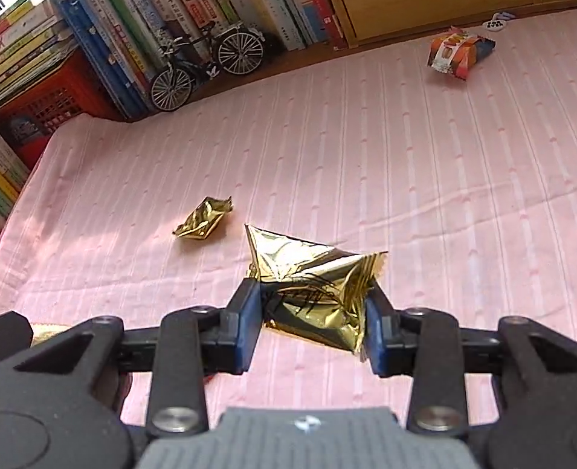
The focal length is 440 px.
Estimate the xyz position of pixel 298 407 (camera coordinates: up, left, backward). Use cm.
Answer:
(-12.7, -0.6, -31.4)

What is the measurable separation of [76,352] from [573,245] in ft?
1.080

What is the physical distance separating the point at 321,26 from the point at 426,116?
242 millimetres

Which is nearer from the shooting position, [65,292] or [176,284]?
[176,284]

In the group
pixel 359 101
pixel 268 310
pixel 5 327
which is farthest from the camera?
pixel 359 101

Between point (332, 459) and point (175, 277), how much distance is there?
1.300 feet

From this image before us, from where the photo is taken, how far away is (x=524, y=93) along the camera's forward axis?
1.265 ft

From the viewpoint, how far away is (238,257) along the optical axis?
41.4 cm

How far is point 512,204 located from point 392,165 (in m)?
0.119

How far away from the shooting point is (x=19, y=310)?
1.658ft

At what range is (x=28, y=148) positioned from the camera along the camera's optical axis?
27.47 inches

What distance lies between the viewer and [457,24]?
19.34 inches

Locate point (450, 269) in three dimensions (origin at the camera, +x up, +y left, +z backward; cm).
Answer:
(-2.8, -12.1, -32.4)

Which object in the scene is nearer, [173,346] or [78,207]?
[173,346]

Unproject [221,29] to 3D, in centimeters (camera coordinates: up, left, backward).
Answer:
(28.0, 9.5, -57.2)

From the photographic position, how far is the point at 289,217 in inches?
16.43

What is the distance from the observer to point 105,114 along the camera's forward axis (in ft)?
2.128

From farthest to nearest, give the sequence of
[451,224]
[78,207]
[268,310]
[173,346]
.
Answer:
[78,207], [451,224], [268,310], [173,346]

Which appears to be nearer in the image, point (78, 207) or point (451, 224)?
point (451, 224)

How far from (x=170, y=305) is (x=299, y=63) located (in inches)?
14.30

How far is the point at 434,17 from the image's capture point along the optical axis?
48.8cm

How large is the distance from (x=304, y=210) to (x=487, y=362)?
13.17 inches

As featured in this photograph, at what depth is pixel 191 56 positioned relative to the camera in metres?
0.597
